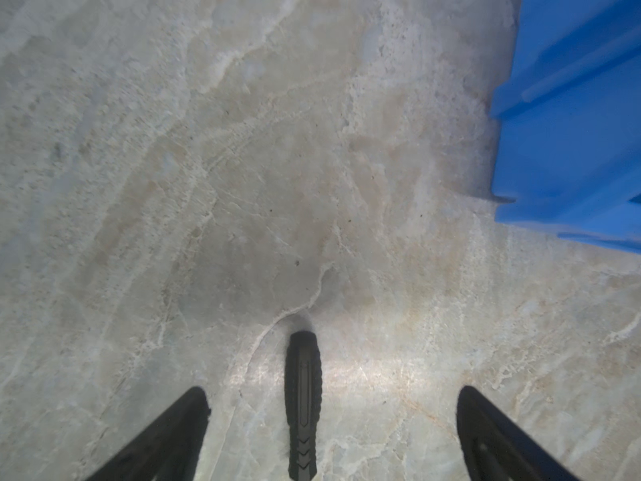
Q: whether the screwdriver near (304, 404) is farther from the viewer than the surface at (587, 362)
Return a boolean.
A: false
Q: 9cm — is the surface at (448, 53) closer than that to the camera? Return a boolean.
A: false
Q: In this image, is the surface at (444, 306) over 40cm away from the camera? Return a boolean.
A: false
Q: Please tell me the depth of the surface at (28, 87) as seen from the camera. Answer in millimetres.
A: Somewhere near 131mm.
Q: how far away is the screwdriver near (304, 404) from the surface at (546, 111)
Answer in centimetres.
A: 18.0cm
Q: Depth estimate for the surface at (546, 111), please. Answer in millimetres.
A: 123mm, roughly.
